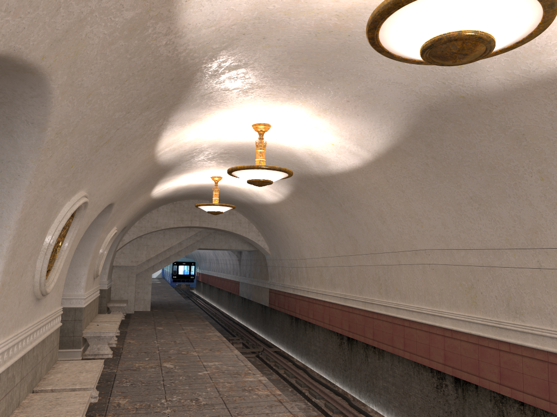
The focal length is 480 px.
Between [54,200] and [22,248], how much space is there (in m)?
0.56

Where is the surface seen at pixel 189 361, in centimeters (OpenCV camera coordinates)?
(-170, 292, 920)

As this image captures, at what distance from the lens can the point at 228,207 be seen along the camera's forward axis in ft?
38.7

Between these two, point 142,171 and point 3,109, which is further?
point 142,171

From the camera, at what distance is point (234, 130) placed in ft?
24.9

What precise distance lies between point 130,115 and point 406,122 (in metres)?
3.31

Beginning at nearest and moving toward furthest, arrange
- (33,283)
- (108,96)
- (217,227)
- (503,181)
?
(108,96) → (33,283) → (503,181) → (217,227)

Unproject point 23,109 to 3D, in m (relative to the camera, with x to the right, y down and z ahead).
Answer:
(-1.53, -0.59, 2.89)

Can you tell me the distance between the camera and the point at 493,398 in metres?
6.47

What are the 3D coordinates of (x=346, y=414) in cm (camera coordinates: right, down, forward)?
(129, 391, 913)

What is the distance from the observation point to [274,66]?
509 cm

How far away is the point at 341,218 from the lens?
10.2 metres

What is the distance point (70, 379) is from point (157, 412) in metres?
1.15

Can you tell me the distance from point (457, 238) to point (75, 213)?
5.06m

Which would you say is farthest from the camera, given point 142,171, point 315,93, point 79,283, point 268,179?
point 79,283

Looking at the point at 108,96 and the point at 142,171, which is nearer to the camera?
the point at 108,96

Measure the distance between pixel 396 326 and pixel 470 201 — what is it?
11.3 feet

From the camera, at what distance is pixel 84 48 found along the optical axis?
2.68m

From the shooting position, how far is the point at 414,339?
8228mm

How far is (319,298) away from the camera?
41.6 ft

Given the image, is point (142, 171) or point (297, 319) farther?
point (297, 319)

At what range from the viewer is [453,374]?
715 cm

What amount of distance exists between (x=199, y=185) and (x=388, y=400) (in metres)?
7.35
